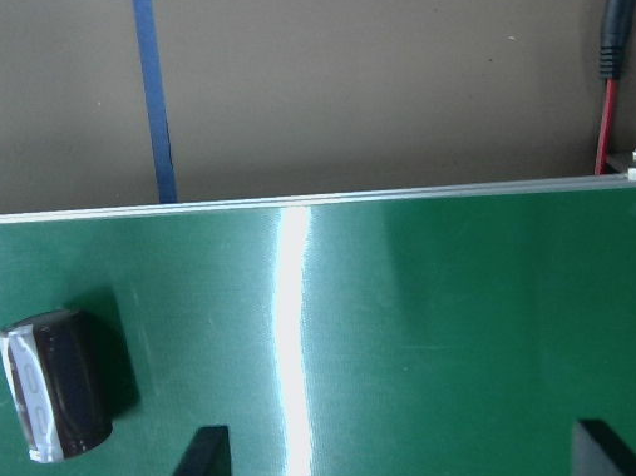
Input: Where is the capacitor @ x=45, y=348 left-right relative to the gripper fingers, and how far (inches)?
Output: Left by 5.1 inches
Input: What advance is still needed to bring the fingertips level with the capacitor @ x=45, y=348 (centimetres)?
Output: 6.2 centimetres
